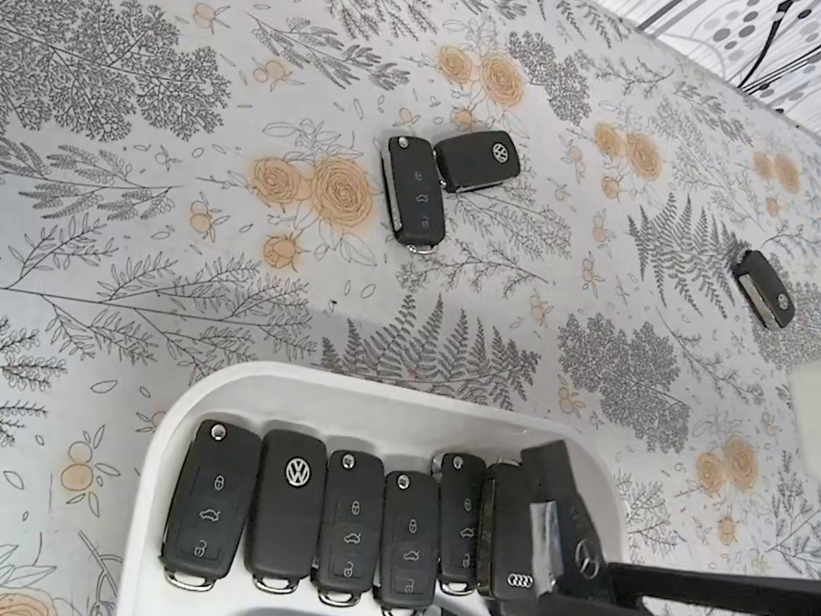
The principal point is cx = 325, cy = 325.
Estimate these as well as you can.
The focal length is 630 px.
Could you estimate the x, y, z coordinates of the black car key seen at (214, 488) relative to the camera? I'd like them in cm, and the axes are x right, y down, z forward. (-5.6, 6.4, 28.1)
Report the vector from the camera to the buttoned fob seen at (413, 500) as three numbers in cm, with axes x right, y down, z forward. (3.9, 8.0, 32.6)
